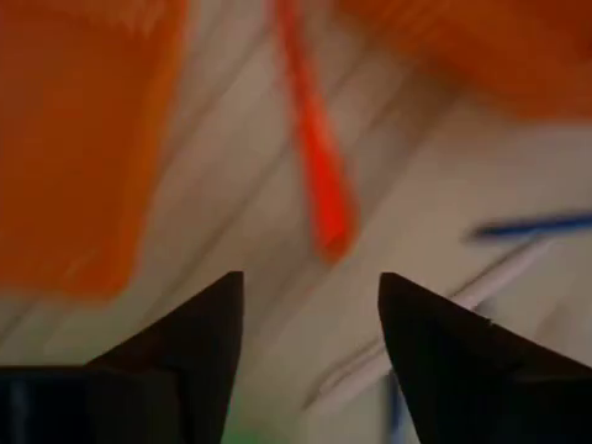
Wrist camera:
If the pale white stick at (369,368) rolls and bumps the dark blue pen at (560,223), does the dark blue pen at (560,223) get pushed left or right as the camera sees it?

Right

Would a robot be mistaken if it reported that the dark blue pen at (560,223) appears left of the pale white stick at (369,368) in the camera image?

Yes

